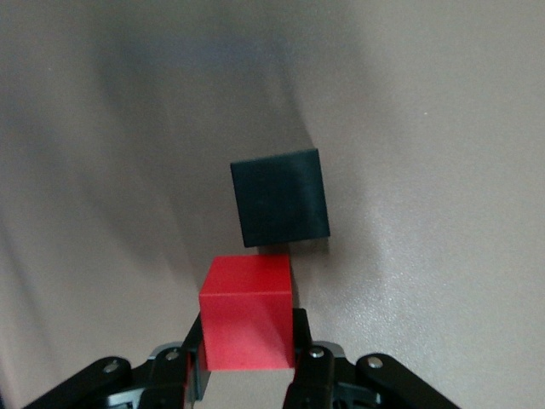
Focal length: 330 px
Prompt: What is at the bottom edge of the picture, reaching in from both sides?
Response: A black robot gripper

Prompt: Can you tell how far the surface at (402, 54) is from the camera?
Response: Approx. 5.8 inches.

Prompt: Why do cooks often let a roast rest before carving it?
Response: Resting helps the meat hold on to its juices when it is cut.

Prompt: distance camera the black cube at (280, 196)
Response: Approx. 5.3 inches.

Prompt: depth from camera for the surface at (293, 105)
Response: Approx. 6.2 inches.

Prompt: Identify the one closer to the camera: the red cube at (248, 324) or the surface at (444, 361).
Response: The red cube at (248, 324).

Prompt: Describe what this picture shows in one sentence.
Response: A black robot gripper has its fingers on either side of a red cube, with a dark cube just beyond it on a plain grey surface.

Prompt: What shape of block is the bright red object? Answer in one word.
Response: Cube

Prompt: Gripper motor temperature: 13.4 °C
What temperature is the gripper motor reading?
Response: The gripper motor is reading 13.4 °C.

